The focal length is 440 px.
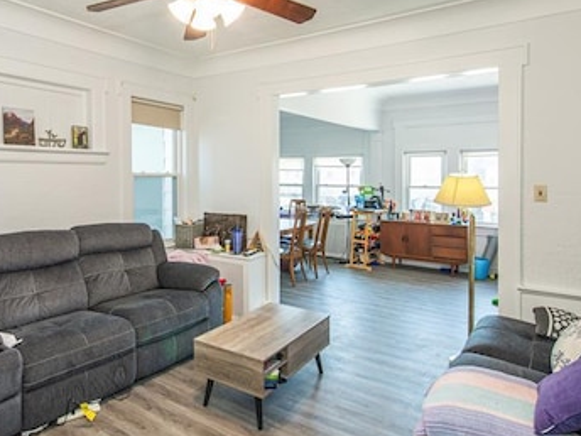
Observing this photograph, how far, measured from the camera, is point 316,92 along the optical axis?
4.37m

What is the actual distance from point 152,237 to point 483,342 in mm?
2551

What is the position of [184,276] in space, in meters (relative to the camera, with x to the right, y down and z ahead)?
(-0.91, 0.48, 3.64)

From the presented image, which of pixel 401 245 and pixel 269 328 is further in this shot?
pixel 401 245

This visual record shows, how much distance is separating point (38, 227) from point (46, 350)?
1.27 m

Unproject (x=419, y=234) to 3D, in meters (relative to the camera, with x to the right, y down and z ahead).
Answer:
(1.82, 0.20, 7.28)

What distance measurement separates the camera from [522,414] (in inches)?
80.7

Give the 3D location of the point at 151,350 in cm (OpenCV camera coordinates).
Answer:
(-99, 92, 302)

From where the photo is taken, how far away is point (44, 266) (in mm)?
2876

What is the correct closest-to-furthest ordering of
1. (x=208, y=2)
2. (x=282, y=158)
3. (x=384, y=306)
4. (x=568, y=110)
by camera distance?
(x=208, y=2) < (x=568, y=110) < (x=384, y=306) < (x=282, y=158)

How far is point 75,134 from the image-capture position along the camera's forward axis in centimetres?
348

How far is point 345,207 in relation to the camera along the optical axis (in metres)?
8.51

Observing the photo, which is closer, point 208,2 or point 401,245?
point 208,2

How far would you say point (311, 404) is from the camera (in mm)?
2985

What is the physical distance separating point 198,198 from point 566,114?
329 cm

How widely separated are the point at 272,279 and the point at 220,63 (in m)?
2.37

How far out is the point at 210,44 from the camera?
4161 millimetres

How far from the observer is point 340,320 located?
4.76 m

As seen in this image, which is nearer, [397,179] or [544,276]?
[544,276]

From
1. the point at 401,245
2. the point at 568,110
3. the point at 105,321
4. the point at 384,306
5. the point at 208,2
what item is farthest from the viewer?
the point at 401,245

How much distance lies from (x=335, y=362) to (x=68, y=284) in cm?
212

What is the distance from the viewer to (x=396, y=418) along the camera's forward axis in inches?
115

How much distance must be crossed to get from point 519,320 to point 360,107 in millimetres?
4762
